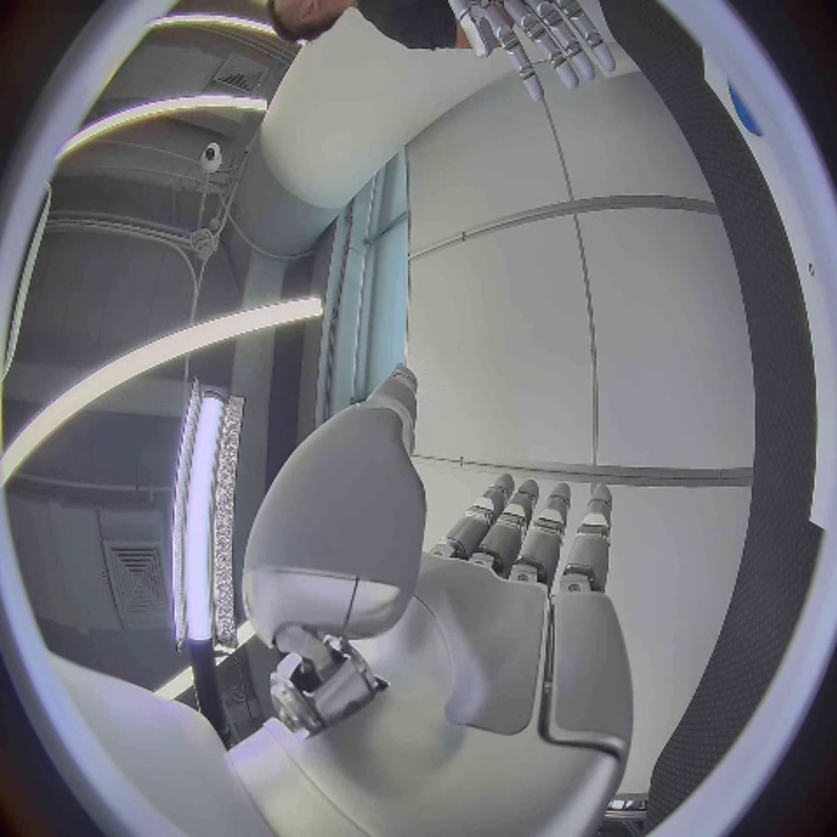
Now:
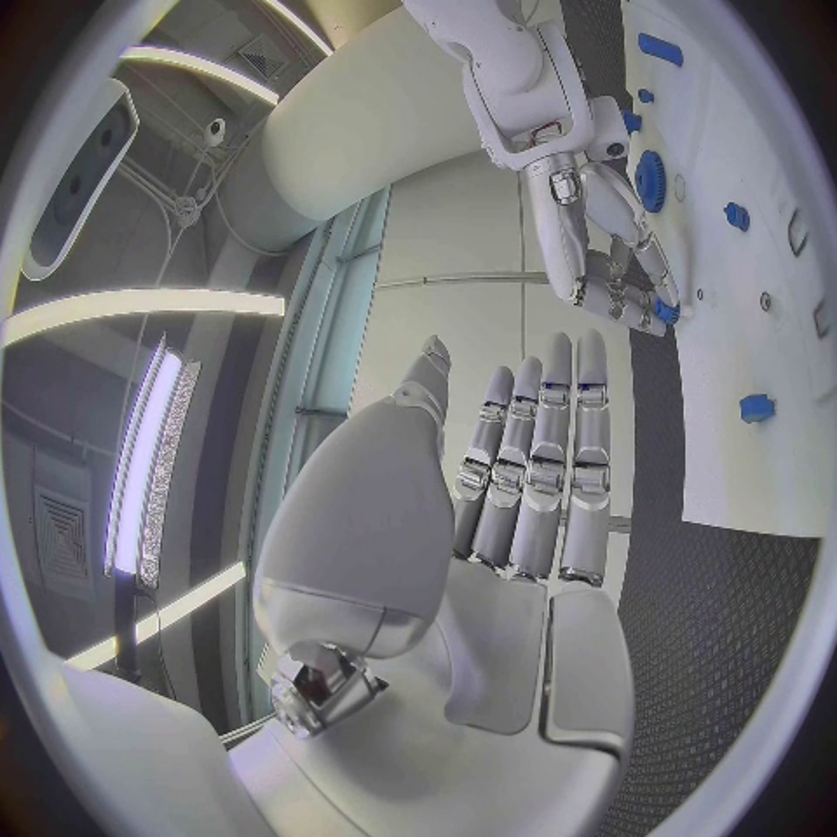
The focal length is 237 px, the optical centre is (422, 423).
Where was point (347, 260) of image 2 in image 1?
[375, 239]
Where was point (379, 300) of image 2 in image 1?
[417, 271]
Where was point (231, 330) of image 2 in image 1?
[274, 342]
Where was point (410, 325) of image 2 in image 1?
[457, 288]
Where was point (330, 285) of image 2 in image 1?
[362, 270]
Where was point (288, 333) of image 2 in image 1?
[330, 331]
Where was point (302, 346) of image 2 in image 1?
[347, 338]
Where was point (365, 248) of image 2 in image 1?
[391, 220]
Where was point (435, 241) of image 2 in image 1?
[466, 191]
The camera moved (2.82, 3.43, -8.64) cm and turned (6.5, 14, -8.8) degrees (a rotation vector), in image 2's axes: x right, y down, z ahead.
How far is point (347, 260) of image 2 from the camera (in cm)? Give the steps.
Match in image 1: (375, 239)
Lens distortion: too large to triangulate
Depth by eye ≈ 195.3 cm
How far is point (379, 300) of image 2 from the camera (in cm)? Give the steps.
Match in image 1: (417, 271)
Lens distortion: too large to triangulate
Depth by eye ≈ 123.7 cm
